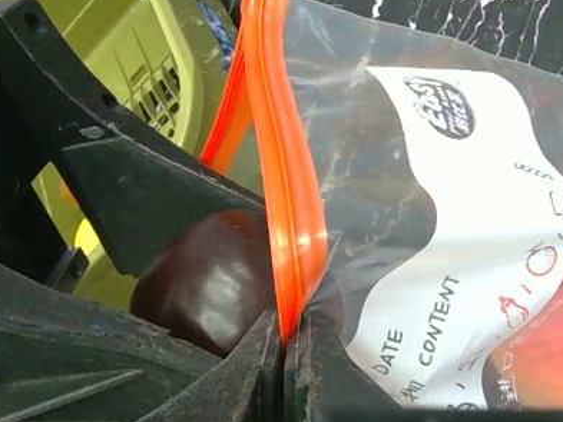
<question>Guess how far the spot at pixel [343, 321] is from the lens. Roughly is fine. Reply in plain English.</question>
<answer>The camera is 6 inches from the spot at pixel [343, 321].</answer>
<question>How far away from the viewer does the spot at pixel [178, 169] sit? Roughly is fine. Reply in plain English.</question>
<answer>Its depth is about 8 inches.</answer>
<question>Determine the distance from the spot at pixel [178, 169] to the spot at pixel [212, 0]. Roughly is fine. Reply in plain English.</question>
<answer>That's roughly 16 inches.</answer>
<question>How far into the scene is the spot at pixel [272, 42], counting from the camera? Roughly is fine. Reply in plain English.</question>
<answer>I'd say 6 inches.</answer>
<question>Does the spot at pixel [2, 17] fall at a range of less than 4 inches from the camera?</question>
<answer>no</answer>
